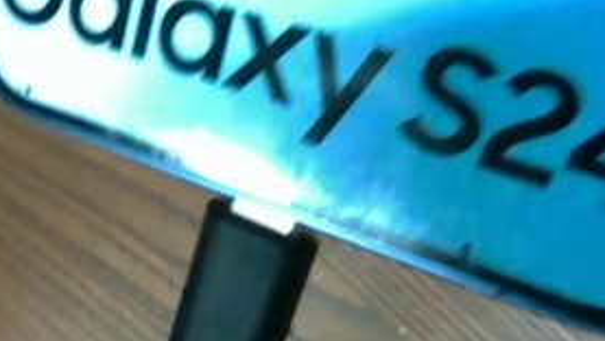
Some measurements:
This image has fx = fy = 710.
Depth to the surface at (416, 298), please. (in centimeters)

24.2cm

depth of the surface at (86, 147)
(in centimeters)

27.1cm

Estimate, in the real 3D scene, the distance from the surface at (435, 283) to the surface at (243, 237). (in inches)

6.9in

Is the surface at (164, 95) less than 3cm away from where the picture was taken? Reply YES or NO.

NO

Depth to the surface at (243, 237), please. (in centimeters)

7.5cm

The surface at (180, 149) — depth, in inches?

2.7in

